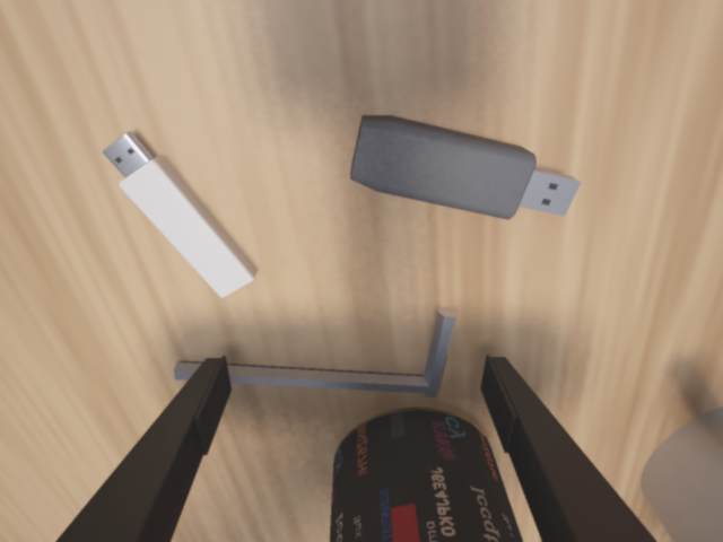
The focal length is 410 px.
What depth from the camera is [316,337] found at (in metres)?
0.118

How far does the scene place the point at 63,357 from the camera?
12.0 cm

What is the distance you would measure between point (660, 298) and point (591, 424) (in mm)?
49

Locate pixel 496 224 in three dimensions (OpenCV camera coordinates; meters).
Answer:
(0.033, -0.012, 0.103)

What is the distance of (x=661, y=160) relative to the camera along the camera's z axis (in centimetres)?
9.6

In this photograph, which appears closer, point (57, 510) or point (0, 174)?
point (0, 174)

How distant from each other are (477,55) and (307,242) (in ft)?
0.183

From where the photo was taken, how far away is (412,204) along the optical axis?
3.93 inches

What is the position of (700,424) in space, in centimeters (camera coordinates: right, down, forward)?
(11.0, 5.0, 13.4)

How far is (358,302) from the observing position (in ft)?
0.370

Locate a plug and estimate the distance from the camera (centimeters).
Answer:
(455, 169), 8.4 centimeters

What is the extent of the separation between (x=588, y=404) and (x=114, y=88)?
0.510 ft

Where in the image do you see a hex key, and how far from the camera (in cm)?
(349, 376), 12.1 cm

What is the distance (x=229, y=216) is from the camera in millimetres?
101

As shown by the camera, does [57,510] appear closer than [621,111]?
No

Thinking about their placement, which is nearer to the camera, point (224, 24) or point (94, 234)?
point (224, 24)

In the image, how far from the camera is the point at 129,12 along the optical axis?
0.264 ft

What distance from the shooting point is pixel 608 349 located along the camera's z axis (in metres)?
0.122

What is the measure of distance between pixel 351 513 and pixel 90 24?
0.125 metres
